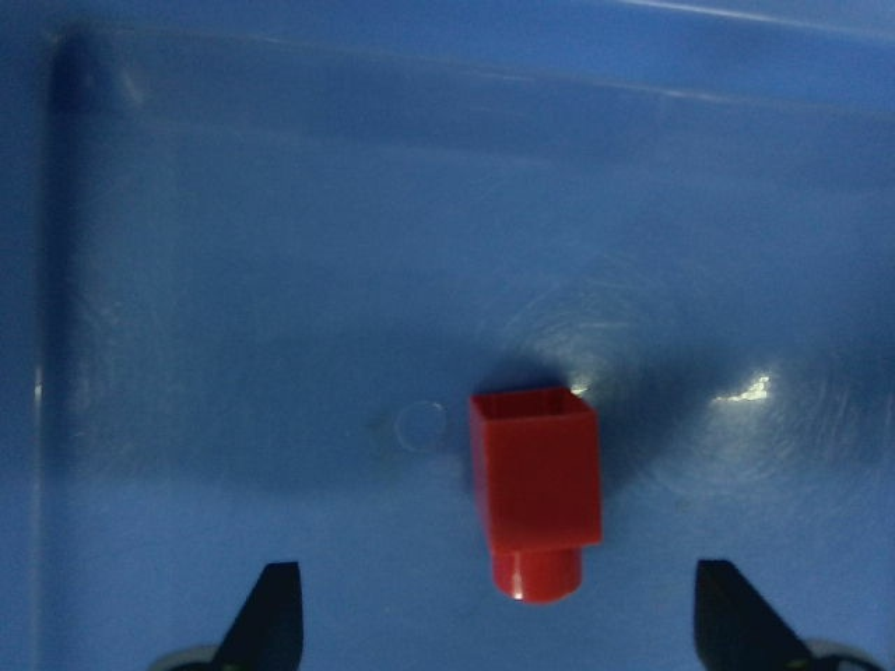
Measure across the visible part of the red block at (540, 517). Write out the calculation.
Physical size ≈ 6.1 cm
Opposite edges: (531, 391), (546, 601)
Size in pixels = √((546 − 531)² + (601 − 391)²) = 211 px
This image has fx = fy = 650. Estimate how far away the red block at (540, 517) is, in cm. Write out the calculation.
Depth = focal length × physical size ÷ size in pixels = 650 × 6.1 ÷ 211 = 18.8 cm
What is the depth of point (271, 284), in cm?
19.3
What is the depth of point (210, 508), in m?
0.199
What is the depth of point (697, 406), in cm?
21.2
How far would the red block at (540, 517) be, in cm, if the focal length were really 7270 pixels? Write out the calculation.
Depth = focal length × physical size ÷ size in pixels = 7270 × 6.1 ÷ 211 = 210.2 cm
